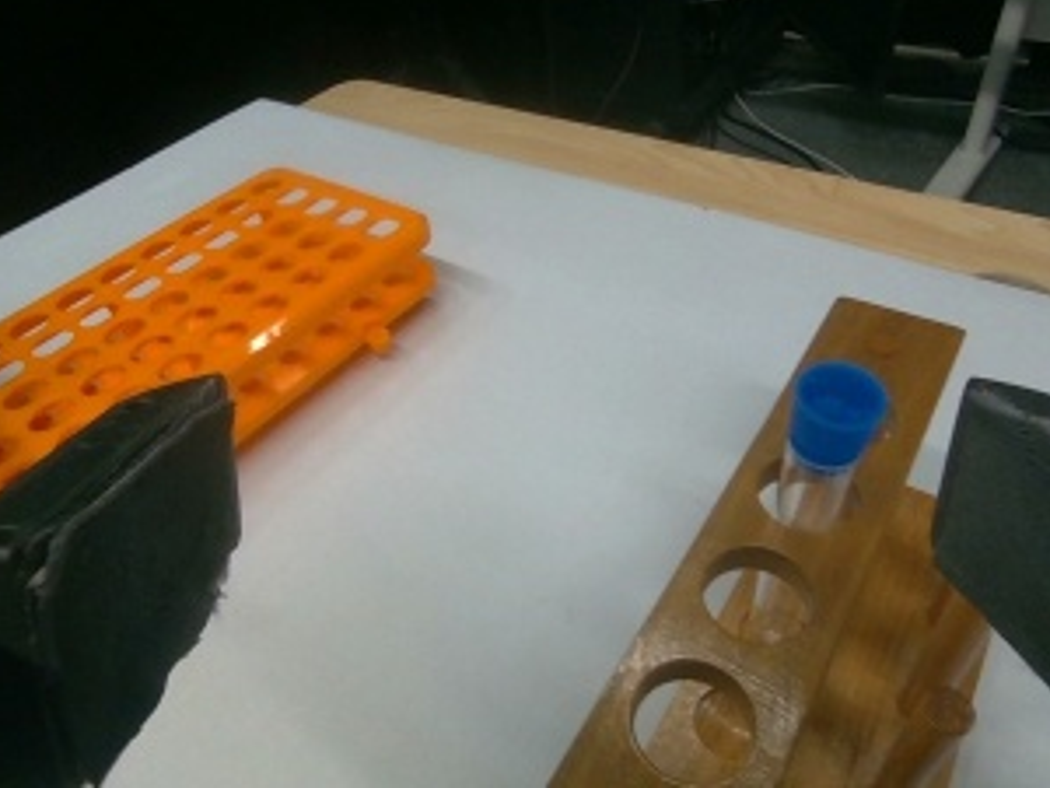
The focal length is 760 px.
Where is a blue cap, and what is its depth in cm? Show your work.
Pixel: (838, 411)
Edge pixels: (840, 362), (840, 467)
Apparent span = 467 - 362 = 105 px
Real span: about 2.0 cm
Distance from the camera = focal length * real span / apparent span = 760 * 2.0 / 105 = 14.5 cm
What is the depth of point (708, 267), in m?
0.382
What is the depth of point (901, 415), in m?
0.189
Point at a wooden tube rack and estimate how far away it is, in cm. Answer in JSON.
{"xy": [747, 702], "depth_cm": 14.4}
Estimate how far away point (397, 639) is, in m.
0.255
